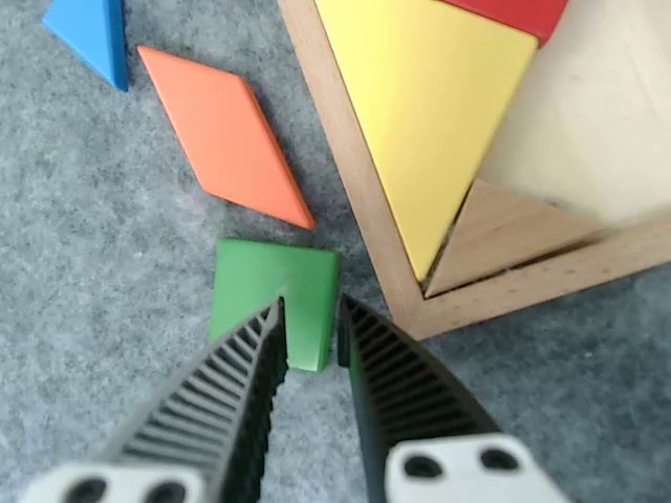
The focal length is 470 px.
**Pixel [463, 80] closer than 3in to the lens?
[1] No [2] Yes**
[1]

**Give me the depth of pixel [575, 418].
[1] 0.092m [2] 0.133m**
[2]

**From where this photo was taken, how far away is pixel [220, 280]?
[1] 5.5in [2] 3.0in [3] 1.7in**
[1]

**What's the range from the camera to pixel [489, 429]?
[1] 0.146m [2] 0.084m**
[2]

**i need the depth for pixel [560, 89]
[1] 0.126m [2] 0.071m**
[1]

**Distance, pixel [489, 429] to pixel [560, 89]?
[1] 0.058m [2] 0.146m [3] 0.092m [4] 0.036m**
[3]

